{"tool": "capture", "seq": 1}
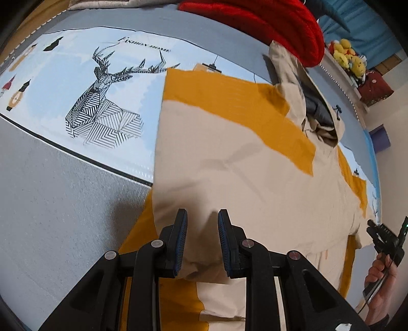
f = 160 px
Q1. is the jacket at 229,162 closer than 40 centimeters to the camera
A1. yes

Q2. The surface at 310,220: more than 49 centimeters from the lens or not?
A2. no

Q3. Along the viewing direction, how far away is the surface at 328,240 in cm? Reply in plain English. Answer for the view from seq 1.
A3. Roughly 22.1 centimeters.

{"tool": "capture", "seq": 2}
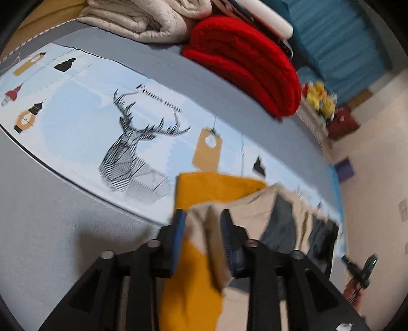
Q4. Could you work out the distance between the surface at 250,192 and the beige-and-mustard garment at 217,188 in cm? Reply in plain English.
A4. About 7.5 centimeters, straight-line.

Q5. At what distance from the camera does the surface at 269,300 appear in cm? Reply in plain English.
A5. The surface at 269,300 sits about 4.1 centimeters away.

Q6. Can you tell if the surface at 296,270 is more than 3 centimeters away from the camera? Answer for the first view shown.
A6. yes

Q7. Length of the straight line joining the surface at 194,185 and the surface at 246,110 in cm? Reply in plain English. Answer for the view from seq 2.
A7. Just about 40.5 centimeters.

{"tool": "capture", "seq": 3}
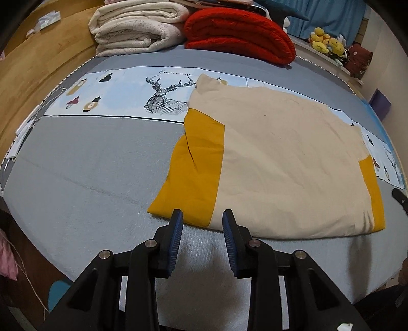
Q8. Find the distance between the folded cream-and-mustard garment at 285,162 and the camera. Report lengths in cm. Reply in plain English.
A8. Around 25.7 centimeters.

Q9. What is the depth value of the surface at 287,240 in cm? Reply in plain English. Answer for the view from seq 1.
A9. Estimated at 18.6 centimeters.

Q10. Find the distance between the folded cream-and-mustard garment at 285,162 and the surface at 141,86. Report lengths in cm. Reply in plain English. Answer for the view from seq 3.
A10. roughly 45.1 centimeters

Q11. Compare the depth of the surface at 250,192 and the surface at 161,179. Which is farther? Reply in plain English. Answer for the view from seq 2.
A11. The surface at 250,192 is further away.

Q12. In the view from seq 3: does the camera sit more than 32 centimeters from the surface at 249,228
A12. no

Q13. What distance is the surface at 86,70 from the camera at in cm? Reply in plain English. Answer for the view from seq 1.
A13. About 16.7 centimeters from the camera.

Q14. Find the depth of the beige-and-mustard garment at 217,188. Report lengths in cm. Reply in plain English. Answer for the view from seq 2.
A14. About 27.4 centimeters from the camera.

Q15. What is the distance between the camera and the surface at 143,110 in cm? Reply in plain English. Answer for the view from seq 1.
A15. That's 18.5 centimeters.

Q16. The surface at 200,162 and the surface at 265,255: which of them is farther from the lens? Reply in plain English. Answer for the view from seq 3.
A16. The surface at 200,162 is further away.

